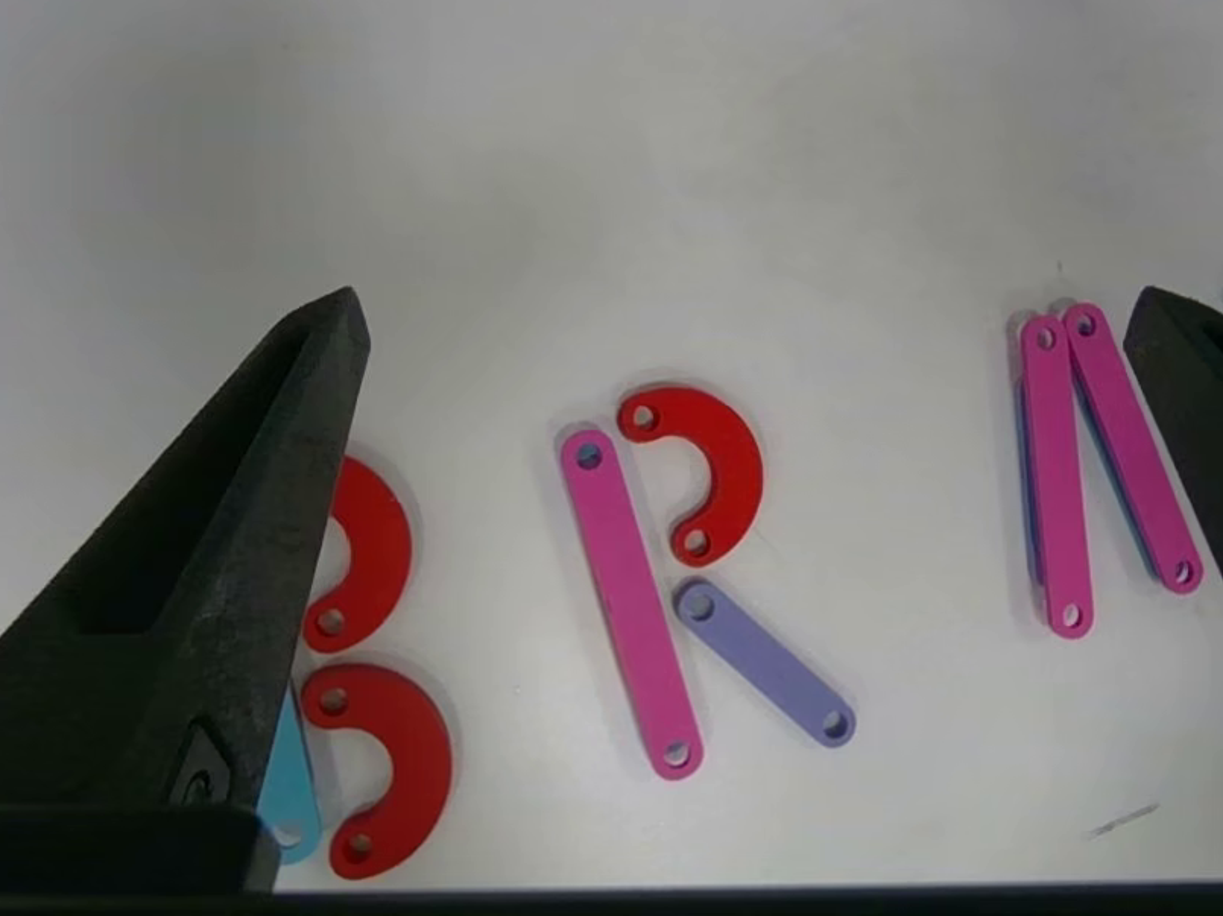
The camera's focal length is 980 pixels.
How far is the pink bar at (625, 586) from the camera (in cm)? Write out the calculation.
Real span ≈ 13.4 cm
Edge pixels: (579, 428), (682, 776)
Apparent span = √((682 − 579)² + (776 − 428)²) = 363 px
Depth = focal length × real span / apparent span = 980 × 13.4 / 363 = 36.2 cm
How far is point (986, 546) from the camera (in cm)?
39.9
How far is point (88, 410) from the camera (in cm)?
32.8
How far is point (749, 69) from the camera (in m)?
0.39
